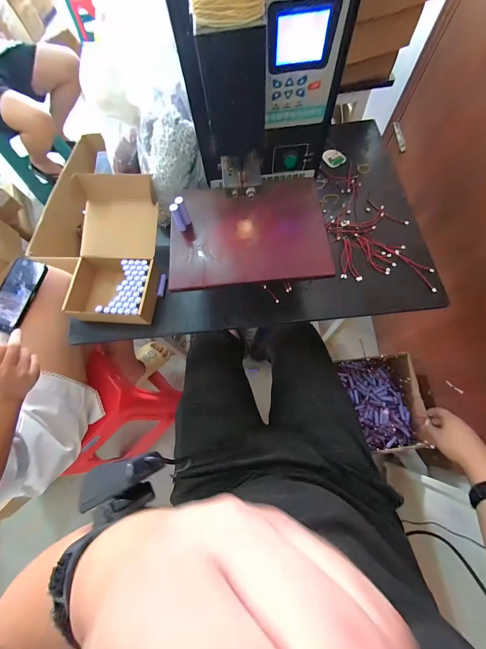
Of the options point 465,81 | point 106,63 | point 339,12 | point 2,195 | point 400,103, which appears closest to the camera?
point 339,12

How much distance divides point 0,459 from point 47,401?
0.141 m

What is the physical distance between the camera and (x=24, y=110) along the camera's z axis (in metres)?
1.058

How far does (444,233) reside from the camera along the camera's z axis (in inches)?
27.91

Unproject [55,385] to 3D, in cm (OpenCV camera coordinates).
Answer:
(-42.1, 13.7, 54.2)

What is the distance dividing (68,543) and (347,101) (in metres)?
1.508

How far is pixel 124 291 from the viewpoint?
0.490m

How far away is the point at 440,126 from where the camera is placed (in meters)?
0.716

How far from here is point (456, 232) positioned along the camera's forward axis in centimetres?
67.5

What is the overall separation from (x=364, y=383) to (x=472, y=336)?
0.352 meters

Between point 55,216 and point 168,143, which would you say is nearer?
point 168,143

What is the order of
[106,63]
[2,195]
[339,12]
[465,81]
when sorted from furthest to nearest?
1. [2,195]
2. [465,81]
3. [106,63]
4. [339,12]

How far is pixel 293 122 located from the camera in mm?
408

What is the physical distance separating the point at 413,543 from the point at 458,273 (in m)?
0.790

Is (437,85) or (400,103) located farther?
(400,103)

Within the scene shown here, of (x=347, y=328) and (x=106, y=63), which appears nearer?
(x=106, y=63)

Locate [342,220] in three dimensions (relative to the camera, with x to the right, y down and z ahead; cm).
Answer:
(23.2, -24.4, 56.7)

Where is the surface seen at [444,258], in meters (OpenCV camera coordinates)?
(0.597, -0.194, 0.718)

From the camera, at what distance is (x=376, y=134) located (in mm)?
675

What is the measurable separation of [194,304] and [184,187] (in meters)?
0.262

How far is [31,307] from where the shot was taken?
1.735 feet

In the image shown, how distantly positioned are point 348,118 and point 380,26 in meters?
0.192

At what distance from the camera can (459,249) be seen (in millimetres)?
672
